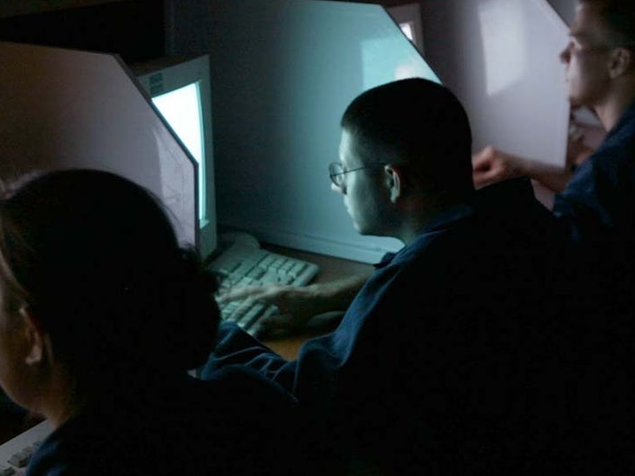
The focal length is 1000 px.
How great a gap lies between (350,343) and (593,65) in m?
1.19

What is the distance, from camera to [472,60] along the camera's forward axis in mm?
2565

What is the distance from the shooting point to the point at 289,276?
1.99m

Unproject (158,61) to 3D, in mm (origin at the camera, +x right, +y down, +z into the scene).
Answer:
(-289, -321, 1812)

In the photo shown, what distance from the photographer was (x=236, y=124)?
2.16m

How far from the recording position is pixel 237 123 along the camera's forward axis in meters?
2.16

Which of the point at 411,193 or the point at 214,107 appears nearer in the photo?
the point at 411,193

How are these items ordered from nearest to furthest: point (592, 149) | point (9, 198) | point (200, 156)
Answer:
point (9, 198) < point (200, 156) < point (592, 149)

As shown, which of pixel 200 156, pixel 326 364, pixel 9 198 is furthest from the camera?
pixel 200 156

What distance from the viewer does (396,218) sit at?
5.08 ft

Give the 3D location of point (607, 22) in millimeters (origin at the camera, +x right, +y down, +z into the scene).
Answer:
(637, -473, 2234)

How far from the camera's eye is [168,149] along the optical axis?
4.74 feet

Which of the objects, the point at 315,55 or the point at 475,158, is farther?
the point at 475,158

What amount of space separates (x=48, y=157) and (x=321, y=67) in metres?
0.74

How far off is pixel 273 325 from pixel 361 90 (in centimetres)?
55

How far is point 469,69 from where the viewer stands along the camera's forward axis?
258cm

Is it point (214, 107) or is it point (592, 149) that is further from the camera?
point (592, 149)

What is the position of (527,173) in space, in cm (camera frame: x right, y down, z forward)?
(51, -16, 248)

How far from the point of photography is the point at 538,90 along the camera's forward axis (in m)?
2.54

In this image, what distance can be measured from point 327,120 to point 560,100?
0.73 metres

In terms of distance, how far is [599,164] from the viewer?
6.83 ft

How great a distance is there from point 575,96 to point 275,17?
0.75 meters

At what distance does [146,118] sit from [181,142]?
60 millimetres
